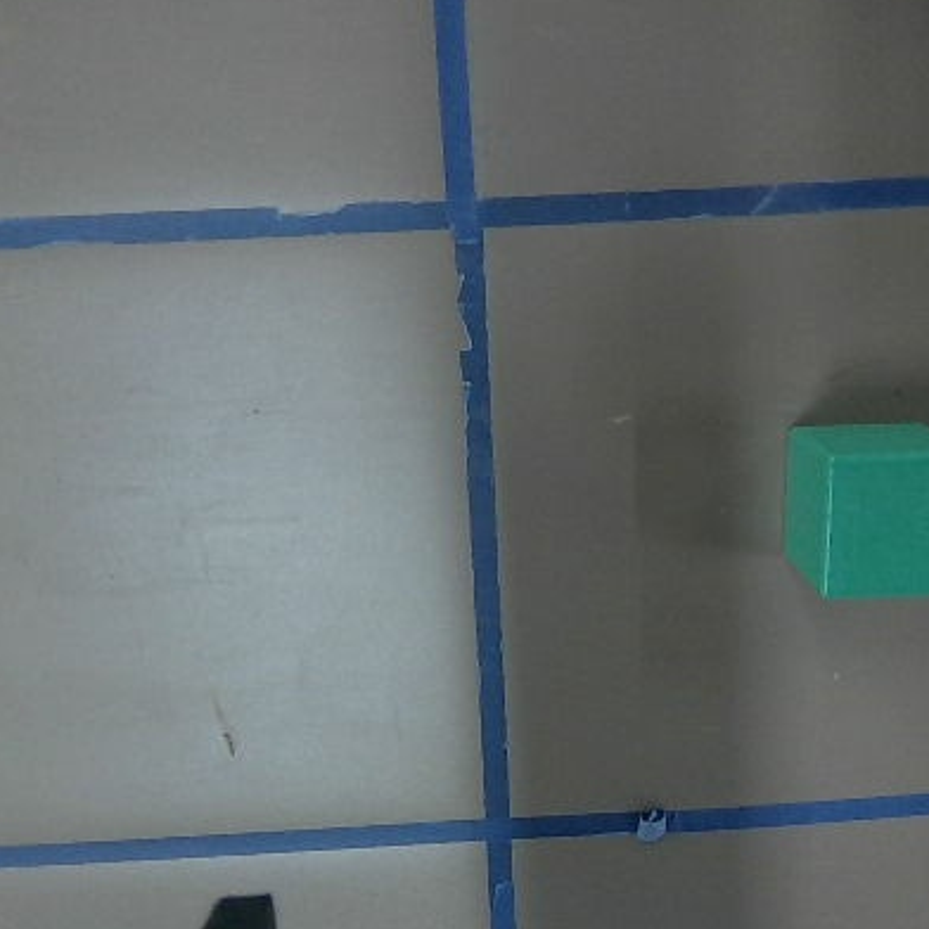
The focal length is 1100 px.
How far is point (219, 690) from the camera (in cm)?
42.4
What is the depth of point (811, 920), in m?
0.461
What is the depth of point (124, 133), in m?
0.366
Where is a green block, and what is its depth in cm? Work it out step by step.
Position in the image: (878, 510)
Endpoints: (881, 425), (881, 598)
Apparent span = 598 - 425 = 173 px
Actual span ≈ 6.2 cm
Depth = focal length · actual span / apparent span = 1100 · 6.2 / 173 = 39.4 cm
